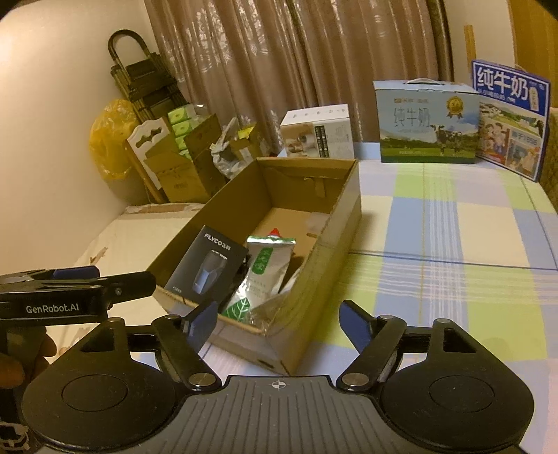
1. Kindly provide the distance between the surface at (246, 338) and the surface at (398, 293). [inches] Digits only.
9.3
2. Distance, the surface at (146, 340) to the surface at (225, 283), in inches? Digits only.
11.1
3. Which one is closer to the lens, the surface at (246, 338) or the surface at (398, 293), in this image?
surface at (246, 338)
